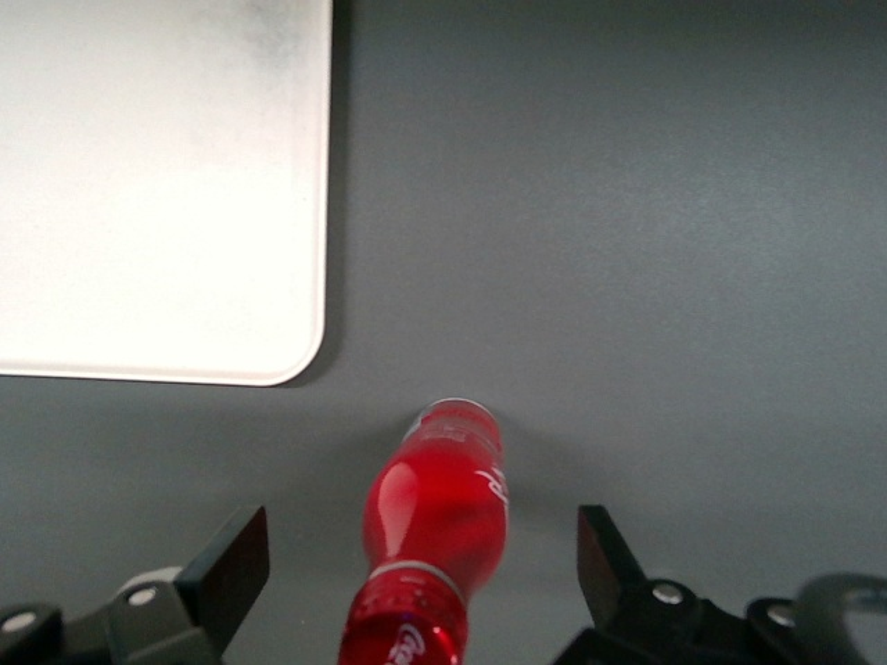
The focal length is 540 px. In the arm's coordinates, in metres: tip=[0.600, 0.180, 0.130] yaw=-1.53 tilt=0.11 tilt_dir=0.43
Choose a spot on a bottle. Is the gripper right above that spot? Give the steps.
Bottle: at (435, 513)
Where the gripper would land: (416, 516)
Error right in the picture ≈ 0.006 m
Error up in the picture ≈ -0.001 m
Picture right, in the arm's axes = (cos(yaw), sin(yaw)) = (cos(-1.53), sin(-1.53)) = (0.041, -0.999)
Picture up, in the arm's axes = (-sin(yaw), cos(yaw)) = (0.999, 0.041)
Move = error right · picture right + error up · picture up = 0.006 · (0.041, -0.999) + (-0.001) · (0.999, 0.041) = (-0.001, -0.006) m
Target = tip + move = (0.600, 0.180) + (-0.001, -0.006) = (0.599, 0.174) m
Length of the move = √((-0.001)² + (-0.006)²) = 0.006 m
Lined up (within 0.02 m)? 0.006 < 0.02, so yes
